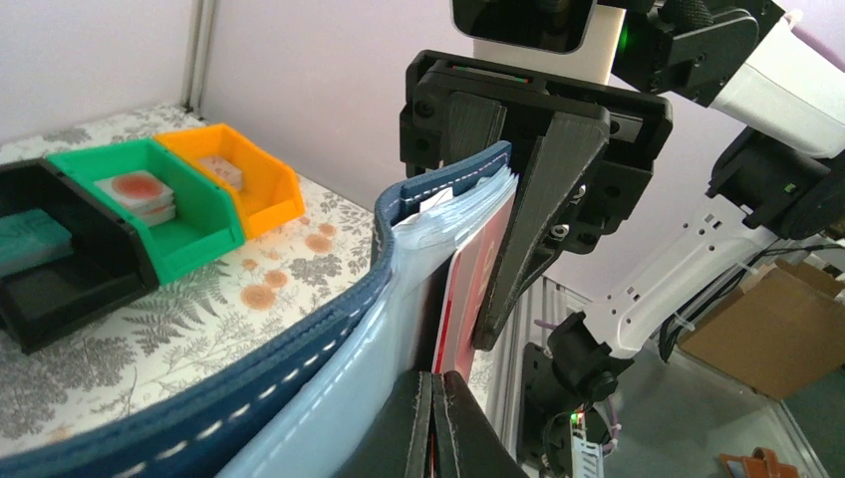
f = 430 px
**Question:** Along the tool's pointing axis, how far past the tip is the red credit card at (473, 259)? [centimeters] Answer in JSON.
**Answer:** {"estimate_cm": 2.0}

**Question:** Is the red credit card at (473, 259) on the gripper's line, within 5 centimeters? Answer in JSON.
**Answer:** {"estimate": true}

